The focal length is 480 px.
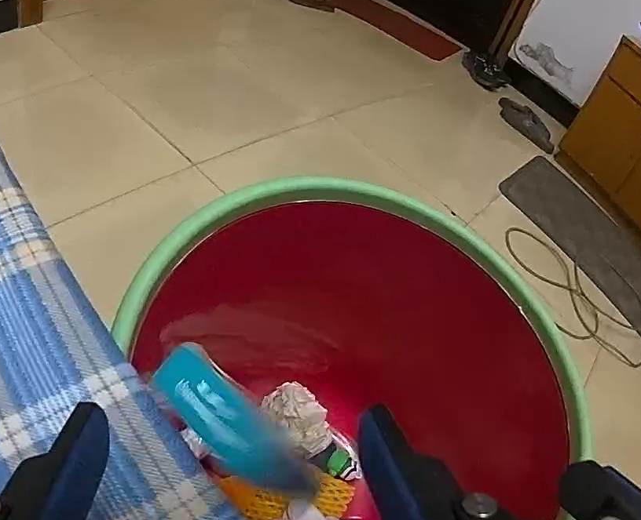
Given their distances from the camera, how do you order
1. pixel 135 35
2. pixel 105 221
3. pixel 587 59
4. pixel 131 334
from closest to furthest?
pixel 131 334 → pixel 105 221 → pixel 135 35 → pixel 587 59

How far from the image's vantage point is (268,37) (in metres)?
1.68

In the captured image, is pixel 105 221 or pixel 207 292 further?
pixel 105 221

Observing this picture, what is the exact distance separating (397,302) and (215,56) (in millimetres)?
1384

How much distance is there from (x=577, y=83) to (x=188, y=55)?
176.9 centimetres

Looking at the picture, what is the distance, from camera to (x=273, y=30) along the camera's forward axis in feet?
5.68

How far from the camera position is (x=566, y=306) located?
1.18 metres

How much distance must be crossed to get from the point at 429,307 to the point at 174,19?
5.566ft

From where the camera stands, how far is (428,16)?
2.47 metres

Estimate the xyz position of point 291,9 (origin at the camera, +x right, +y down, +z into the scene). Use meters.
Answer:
(-0.090, -1.122, 1.959)

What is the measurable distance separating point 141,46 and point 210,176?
0.69 m

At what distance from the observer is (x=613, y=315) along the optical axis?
1.24m

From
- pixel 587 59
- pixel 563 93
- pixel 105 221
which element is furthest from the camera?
pixel 563 93

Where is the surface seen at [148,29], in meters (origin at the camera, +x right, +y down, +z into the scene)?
(-0.574, -0.831, 1.494)

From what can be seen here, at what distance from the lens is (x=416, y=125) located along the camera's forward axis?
154.1cm

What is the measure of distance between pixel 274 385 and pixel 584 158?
5.613 feet

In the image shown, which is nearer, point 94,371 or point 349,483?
point 94,371

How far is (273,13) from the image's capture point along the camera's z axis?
1867mm

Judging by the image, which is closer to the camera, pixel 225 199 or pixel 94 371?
pixel 94 371

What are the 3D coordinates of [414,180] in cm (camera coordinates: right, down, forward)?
(26.2, -21.8, 130.5)

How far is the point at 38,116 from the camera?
104.5 centimetres

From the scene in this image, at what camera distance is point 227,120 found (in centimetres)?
123.7

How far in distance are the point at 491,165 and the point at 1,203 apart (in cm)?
156.0
